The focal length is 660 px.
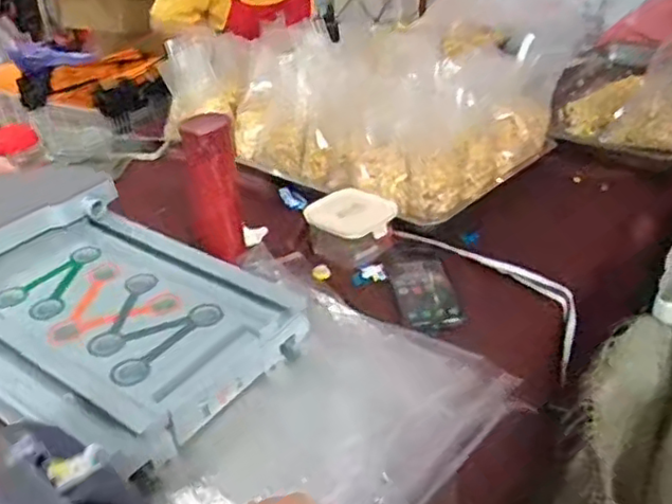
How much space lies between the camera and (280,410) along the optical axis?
2.300 ft

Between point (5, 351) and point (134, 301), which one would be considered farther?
point (134, 301)

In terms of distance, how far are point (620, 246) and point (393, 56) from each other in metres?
0.511

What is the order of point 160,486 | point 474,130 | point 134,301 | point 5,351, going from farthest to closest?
point 474,130, point 134,301, point 5,351, point 160,486

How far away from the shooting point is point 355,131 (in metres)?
1.007

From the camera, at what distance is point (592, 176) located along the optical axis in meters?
1.117

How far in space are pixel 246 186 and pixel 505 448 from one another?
577 millimetres

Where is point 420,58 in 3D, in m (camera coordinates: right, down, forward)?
(0.150, -0.345, 1.187)

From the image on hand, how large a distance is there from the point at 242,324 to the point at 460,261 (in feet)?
1.118

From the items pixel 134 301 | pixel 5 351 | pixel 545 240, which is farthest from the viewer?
pixel 545 240

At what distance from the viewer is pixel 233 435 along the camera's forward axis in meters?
0.681

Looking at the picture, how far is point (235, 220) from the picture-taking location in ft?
3.042

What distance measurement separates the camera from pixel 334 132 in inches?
41.21

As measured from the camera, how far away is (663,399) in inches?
32.96

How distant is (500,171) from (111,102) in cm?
192.1

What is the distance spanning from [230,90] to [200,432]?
0.856m

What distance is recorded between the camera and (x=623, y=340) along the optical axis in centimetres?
86.6

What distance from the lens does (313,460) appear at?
63.0 cm

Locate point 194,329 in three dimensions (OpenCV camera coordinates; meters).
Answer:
(-0.155, 0.085, 0.718)

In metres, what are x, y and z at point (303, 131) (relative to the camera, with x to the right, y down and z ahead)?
(-0.056, -0.204, 1.119)

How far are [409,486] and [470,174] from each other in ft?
1.885

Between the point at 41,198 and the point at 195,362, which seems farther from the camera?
the point at 41,198

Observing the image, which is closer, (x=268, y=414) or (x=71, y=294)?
(x=268, y=414)
